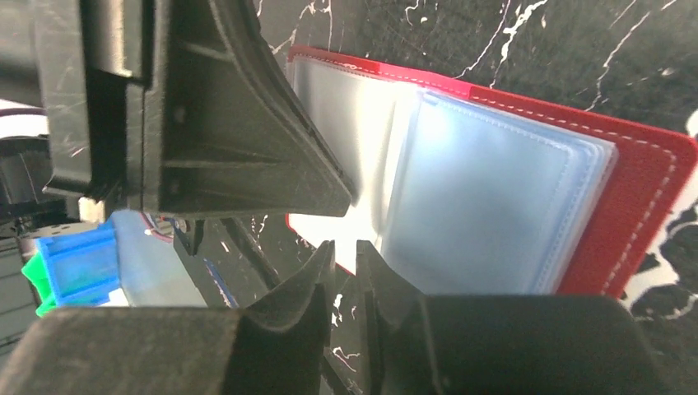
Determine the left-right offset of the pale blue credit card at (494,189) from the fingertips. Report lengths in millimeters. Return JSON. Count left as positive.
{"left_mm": -47}
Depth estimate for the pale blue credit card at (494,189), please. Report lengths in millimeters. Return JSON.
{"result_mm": 111}
